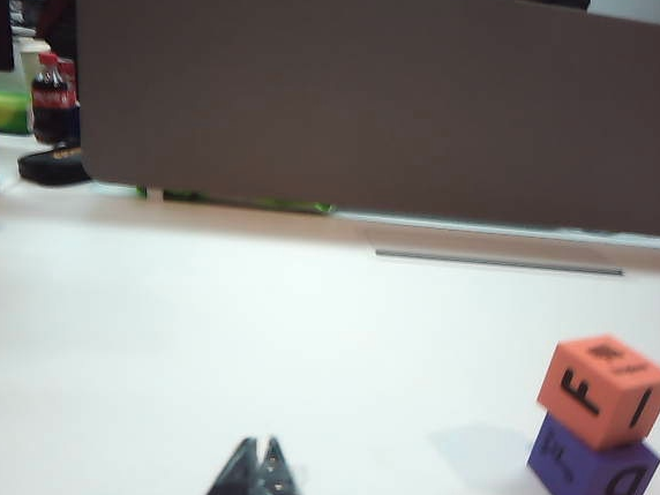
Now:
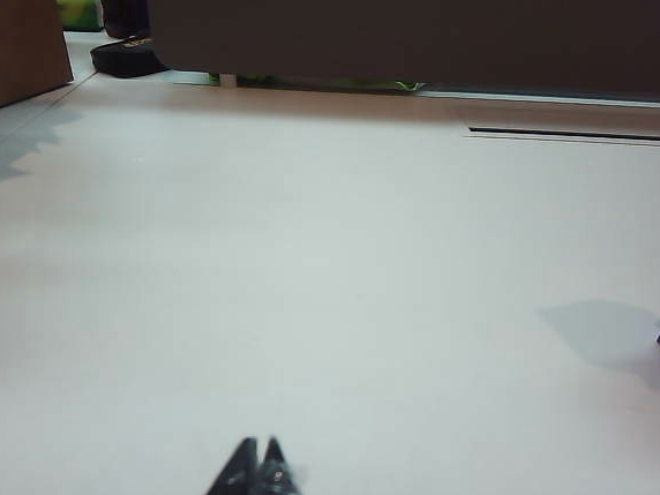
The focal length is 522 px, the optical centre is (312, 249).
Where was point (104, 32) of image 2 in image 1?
[33, 137]
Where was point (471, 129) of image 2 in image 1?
[377, 252]
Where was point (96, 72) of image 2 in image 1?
[21, 179]
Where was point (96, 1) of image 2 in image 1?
[27, 108]
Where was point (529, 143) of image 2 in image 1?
[426, 267]
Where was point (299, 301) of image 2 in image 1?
[210, 428]
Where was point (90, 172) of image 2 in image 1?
[7, 288]
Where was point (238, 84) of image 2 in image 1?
[164, 199]
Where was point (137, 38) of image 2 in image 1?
[67, 148]
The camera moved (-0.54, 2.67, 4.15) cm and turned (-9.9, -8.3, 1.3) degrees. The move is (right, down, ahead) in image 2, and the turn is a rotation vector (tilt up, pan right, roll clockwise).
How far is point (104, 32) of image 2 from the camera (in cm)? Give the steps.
Match in image 1: (33, 137)
Lens distortion: small
With the camera's turn undone = (33, 137) rotated by (9.9, 8.3, -1.3) degrees = (109, 54)
Parallax in y = 54 - 32 = 22 px
Pixels from centre = 54 - 249 = -195 px
Depth = (focal length * move down - pixels from centre * move ahead) / parallax = (522 * 2.67 - (-195) * 4.15) / 22 = (1393.74 - (-809.25)) / 22 = 2202.99 / 22 = 100.1 cm
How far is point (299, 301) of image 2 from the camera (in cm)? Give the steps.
Match in image 1: (210, 428)
Lens distortion: small
With the camera's turn undone = (210, 428) rotated by (9.9, 8.3, -1.3) degrees = (292, 331)
Parallax in y = 331 - 301 = 30 px
Pixels from centre = 331 - 249 = 82 px
Depth = (focal length * move down - pixels from centre * move ahead) / parallax = (522 * 2.67 - 82 * 4.15) / 30 = (1393.74 - 340.3) / 30 = 1053.44 / 30 = 35.1 cm
